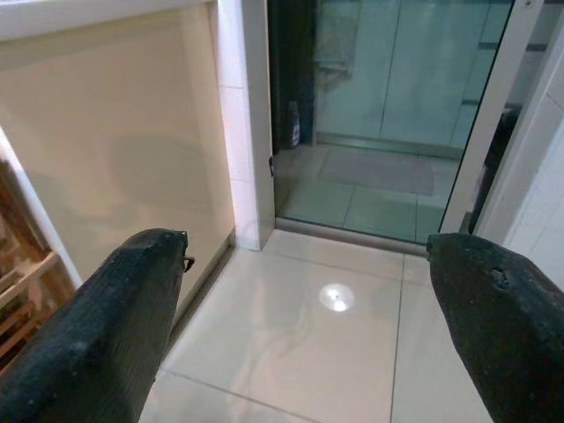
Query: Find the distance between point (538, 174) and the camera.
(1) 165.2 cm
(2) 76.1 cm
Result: 2
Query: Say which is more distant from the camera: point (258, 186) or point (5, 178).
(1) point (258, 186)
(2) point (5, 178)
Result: 1
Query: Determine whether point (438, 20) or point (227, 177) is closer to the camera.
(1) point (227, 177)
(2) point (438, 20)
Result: 2
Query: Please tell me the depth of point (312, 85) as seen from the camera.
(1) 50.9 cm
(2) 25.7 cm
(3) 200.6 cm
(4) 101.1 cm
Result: 4
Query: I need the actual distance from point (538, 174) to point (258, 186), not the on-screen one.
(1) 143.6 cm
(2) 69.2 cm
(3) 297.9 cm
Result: 2
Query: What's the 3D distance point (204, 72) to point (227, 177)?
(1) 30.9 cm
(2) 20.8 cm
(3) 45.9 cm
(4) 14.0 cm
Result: 1
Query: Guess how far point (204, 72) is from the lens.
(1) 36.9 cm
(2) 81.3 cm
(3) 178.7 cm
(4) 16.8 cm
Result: 2
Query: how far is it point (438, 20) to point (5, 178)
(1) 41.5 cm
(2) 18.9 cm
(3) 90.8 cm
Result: 3
